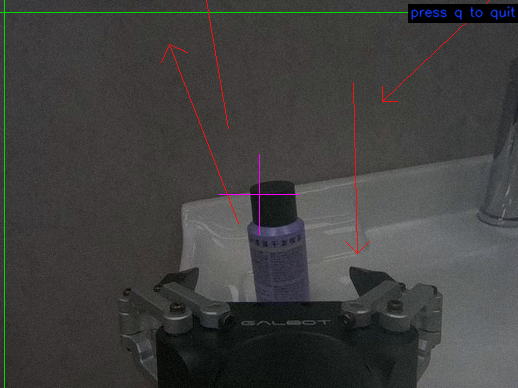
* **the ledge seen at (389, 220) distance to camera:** 40.0 cm.
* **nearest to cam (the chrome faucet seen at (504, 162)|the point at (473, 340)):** The point at (473, 340).
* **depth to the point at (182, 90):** 35.5 cm.
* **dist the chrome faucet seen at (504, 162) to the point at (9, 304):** 60.6 cm.
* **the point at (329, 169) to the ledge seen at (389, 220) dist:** 9.7 cm.
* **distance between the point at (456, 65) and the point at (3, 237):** 57.4 cm.
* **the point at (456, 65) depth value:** 39.4 cm.
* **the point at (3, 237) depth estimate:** 36.8 cm.
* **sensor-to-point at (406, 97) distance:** 39.5 cm.
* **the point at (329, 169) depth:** 40.5 cm.
